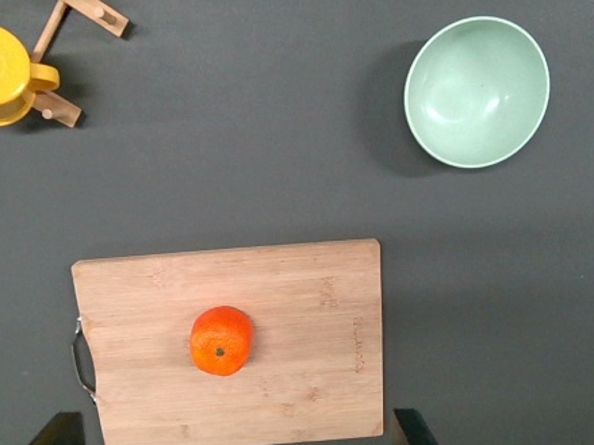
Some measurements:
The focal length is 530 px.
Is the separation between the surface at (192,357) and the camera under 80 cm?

Yep

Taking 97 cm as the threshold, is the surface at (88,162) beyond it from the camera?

Nope

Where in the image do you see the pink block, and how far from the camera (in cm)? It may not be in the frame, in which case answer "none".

none

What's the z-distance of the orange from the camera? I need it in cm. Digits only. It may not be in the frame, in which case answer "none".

51.7

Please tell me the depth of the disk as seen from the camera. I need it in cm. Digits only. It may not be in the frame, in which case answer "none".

none

